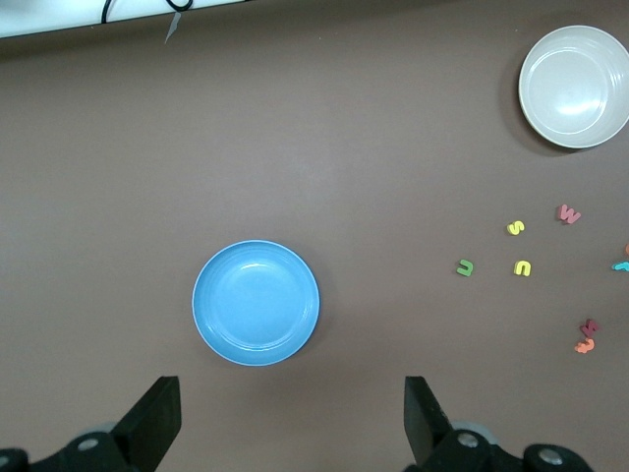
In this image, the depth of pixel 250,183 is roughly 61.3 cm.
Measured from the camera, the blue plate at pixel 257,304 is 61.0 cm away.
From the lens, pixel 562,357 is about 64.4 cm away.
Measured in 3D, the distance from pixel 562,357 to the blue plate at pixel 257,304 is 52.5 cm.
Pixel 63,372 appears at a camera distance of 60.5 cm.
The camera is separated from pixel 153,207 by 60.6 cm.
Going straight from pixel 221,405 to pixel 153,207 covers 33.8 cm.
